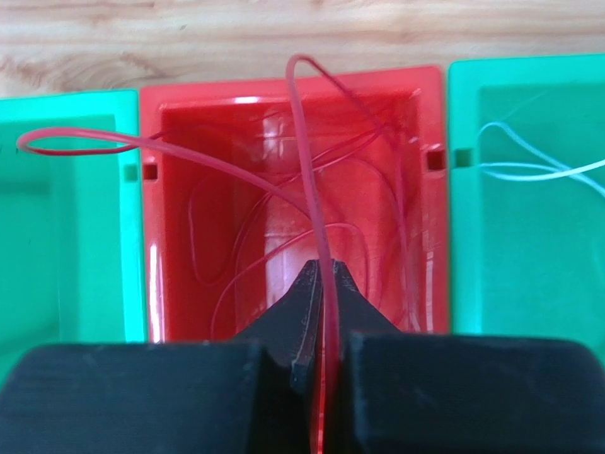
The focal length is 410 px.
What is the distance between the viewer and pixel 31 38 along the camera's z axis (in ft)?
0.876

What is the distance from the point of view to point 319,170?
0.754ft

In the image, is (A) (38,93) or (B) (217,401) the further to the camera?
(A) (38,93)

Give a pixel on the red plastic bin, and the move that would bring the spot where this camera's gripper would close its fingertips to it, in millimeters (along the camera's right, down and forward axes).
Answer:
[150, 265], offset (-69, -1, 18)

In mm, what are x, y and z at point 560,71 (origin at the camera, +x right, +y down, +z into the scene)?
(89, -54, 135)

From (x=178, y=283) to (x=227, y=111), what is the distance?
0.246 feet

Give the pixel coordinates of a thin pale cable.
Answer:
(578, 170)

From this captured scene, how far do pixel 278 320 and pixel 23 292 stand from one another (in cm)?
21.3

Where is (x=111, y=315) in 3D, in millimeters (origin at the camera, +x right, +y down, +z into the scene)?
(-120, 56, 261)

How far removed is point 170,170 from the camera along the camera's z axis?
6.71 inches

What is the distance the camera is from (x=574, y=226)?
8.05 inches

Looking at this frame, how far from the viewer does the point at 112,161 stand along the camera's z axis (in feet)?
0.839

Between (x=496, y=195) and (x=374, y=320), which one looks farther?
(x=496, y=195)

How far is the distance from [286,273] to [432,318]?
0.348 feet

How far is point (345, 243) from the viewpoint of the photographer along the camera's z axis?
22.9cm

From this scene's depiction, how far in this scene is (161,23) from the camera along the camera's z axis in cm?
24.9

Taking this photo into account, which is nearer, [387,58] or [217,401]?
[217,401]

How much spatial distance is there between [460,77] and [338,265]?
0.079 metres

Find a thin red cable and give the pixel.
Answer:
(302, 142)

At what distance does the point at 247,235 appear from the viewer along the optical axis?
9.41 inches
